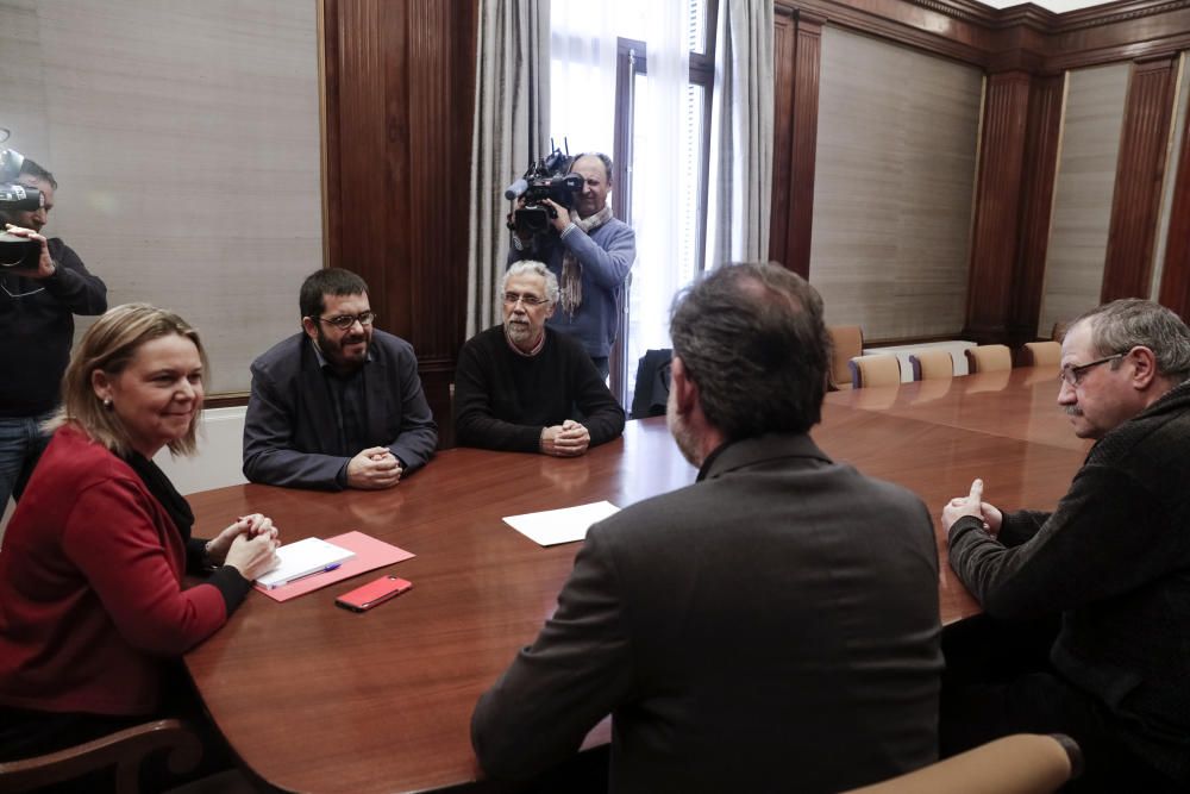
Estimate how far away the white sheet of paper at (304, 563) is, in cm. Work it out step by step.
Opposite edges: (256, 584), (351, 551)
Actual span parallel to the image plane ~ 18.8 cm
Span in the image = sqrt((351 - 256)**2 + (584 - 551)**2) = 101 px
Focal length ~ 850 px
Distance = focal length * actual span / span in the image = 850 * 18.8 / 101 = 158.2 cm
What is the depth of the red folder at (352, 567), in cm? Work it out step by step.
Opposite edges: (256, 588), (389, 543)
Actual span parallel to the image plane ~ 26.5 cm
Span in the image = sqrt((389 - 256)**2 + (588 - 543)**2) = 140 px
Distance = focal length * actual span / span in the image = 850 * 26.5 / 140 = 160.9 cm
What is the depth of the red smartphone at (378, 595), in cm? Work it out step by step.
Opposite edges: (342, 608), (405, 579)
Actual span parallel to the image plane ~ 11.9 cm
Span in the image = sqrt((405 - 342)**2 + (608 - 579)**2) = 69 px
Distance = focal length * actual span / span in the image = 850 * 11.9 / 69 = 146.6 cm
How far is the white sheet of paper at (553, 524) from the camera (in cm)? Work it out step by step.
Opposite edges: (509, 526), (619, 508)
Actual span parallel to the image plane ~ 24.0 cm
Span in the image = sqrt((619 - 509)**2 + (526 - 508)**2) = 111 px
Distance = focal length * actual span / span in the image = 850 * 24.0 / 111 = 183.8 cm
